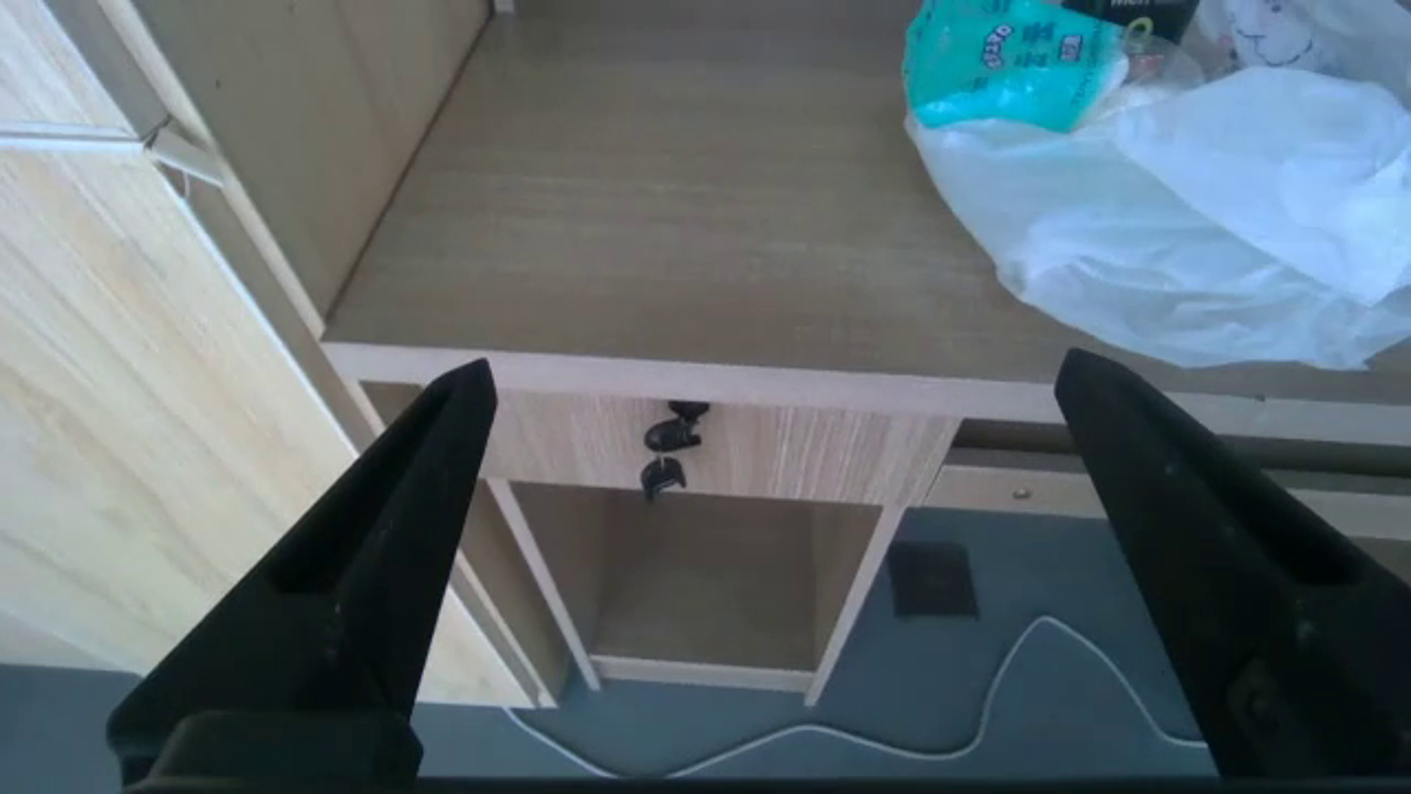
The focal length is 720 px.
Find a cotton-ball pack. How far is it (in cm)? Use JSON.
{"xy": [1004, 65], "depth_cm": 34.9}
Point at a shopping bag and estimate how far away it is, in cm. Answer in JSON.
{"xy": [1235, 221], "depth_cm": 26.7}
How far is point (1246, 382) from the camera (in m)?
0.329
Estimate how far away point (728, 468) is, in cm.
42.3
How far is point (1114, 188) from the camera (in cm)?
29.1
